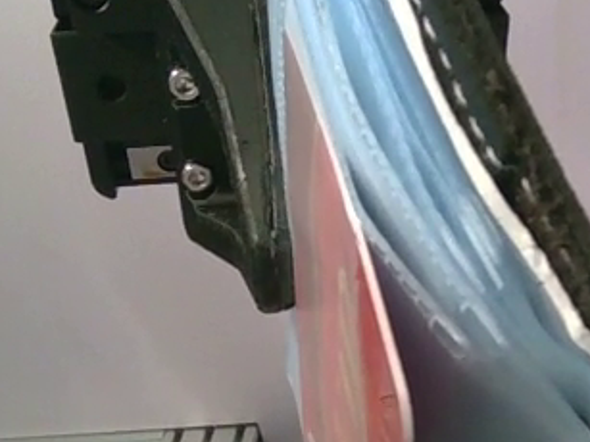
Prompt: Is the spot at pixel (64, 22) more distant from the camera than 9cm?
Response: Yes.

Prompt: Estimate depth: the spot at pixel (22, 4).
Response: Close to 60.5cm.

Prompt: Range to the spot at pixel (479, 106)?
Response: The spot at pixel (479, 106) sits about 6.4cm away.

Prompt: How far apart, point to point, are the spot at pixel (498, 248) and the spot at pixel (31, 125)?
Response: About 62.3cm apart.

